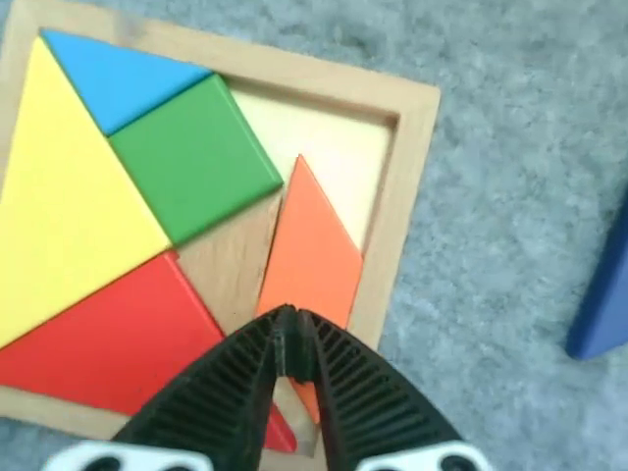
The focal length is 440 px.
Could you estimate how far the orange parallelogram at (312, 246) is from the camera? roughly 12 centimeters
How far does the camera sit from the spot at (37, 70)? roughly 12 centimeters
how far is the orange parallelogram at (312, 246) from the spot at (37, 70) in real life roughly 9 centimeters
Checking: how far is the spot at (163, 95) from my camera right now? roughly 12 centimeters
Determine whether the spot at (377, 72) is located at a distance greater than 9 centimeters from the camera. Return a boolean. true
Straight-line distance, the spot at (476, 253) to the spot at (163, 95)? roughly 10 centimeters
